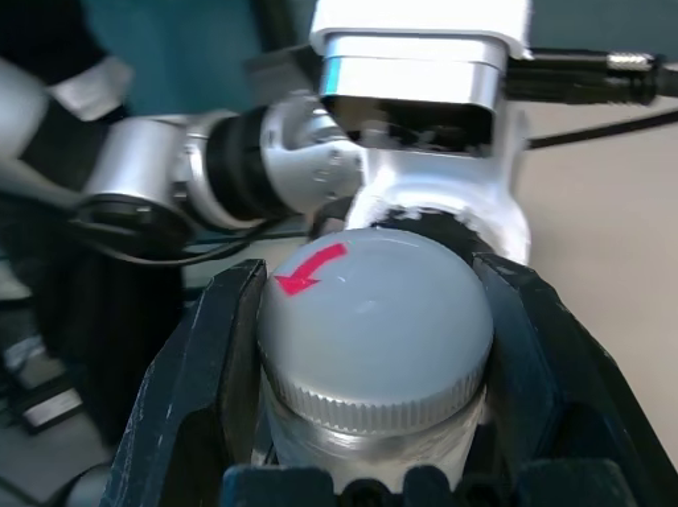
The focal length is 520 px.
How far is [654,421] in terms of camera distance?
0.28 metres

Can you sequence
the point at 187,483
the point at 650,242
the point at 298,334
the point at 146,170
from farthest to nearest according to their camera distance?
the point at 650,242, the point at 146,170, the point at 298,334, the point at 187,483

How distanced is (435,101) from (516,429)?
0.07m

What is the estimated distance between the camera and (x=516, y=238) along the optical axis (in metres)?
0.19

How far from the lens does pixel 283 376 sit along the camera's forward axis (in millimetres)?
99

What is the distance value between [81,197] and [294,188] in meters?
0.13

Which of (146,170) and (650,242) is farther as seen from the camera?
(650,242)

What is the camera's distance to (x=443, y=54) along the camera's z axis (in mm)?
119

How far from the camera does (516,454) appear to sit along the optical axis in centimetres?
9.3

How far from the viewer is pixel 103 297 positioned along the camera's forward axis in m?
0.78

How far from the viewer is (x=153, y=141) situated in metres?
0.28

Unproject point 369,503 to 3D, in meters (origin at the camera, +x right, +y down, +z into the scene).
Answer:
(0.004, 0.030, 0.063)

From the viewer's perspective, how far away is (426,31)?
0.384 feet

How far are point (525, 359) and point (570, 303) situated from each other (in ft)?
0.95

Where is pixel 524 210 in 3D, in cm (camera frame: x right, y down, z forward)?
(15.5, -3.6, 44.2)

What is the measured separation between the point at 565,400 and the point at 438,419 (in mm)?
26

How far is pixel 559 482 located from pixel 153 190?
0.854 feet

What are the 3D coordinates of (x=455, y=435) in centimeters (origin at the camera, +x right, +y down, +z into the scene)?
(2.4, 3.7, 10.7)

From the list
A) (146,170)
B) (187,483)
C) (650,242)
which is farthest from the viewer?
(650,242)

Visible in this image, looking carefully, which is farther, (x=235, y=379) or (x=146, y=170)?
(x=146, y=170)

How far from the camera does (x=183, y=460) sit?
7.6cm

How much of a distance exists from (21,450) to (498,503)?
1.39 metres

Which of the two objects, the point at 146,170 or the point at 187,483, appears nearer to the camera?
the point at 187,483
